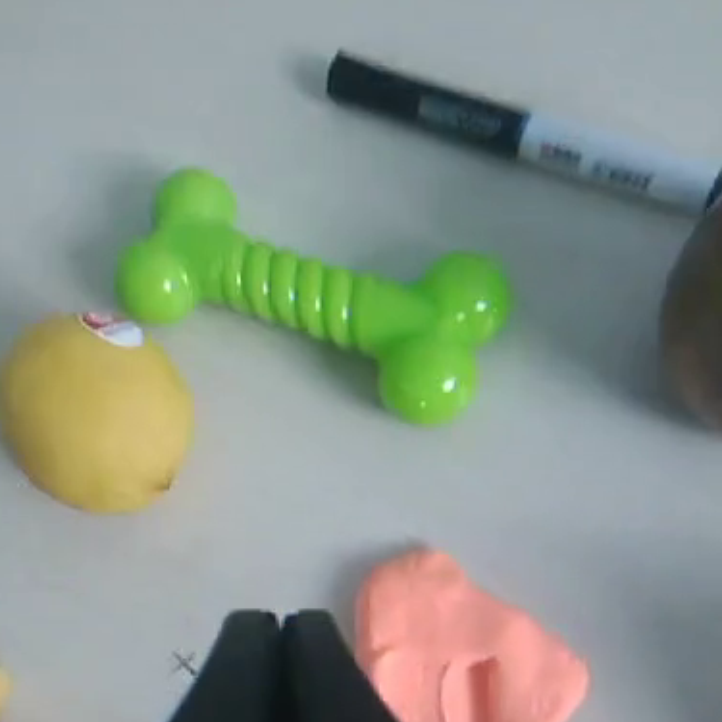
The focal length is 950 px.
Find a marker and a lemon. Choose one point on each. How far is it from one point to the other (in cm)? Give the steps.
Marker: at (526, 131), depth: about 32.3 cm
Lemon: at (93, 414), depth: about 29.0 cm
Difference across the image: about 17.1 cm
Depth difference = 32.3 - 29.0 = 3.3 cm
Distance = sqrt(difference across the image^2 + depth difference^2) = sqrt(17.1^2 + 3.3^2) = 17.4 cm
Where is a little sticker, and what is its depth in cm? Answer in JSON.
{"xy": [114, 330], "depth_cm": 30.1}
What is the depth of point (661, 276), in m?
0.31
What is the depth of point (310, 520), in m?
0.31
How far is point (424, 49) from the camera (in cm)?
35.3
